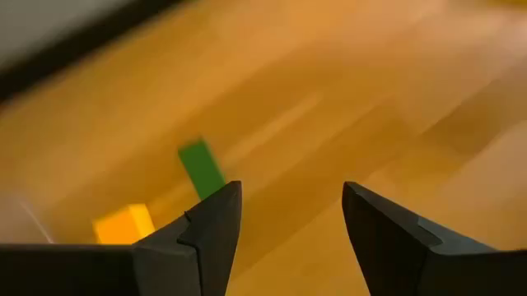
Tell the distance of the fingers tips to the yellow block seen at 125,226. Report lengths in cm. Answer: 15.7 cm
For the green block seen at 202,168, what's the left/right correction for the gripper (cm)? Answer: Left 6.8 cm
What is the projected distance from the fingertips to the green block seen at 202,168 along the approach direction (cm)? Answer: 12.4 cm
